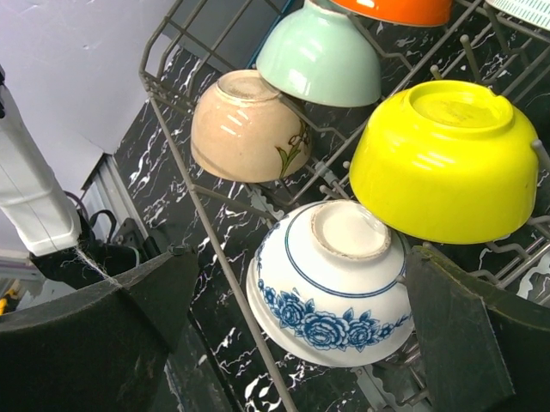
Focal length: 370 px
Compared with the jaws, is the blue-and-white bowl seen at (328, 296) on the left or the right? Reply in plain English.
To line up with the blue-and-white bowl seen at (328, 296), the gripper must shift right.
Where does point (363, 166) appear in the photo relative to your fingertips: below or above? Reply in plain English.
In the photo, point (363, 166) is above the fingertips.
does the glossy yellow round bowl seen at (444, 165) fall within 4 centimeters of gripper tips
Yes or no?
No.
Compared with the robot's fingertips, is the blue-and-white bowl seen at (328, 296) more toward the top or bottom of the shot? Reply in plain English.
The blue-and-white bowl seen at (328, 296) is closer to the bottom edge than the robot's fingertips.
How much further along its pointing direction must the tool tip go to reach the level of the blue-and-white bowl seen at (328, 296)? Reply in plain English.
The forward offset of the blue-and-white bowl seen at (328, 296) from the gripper's fingertips along the tool axis is 11 millimeters.
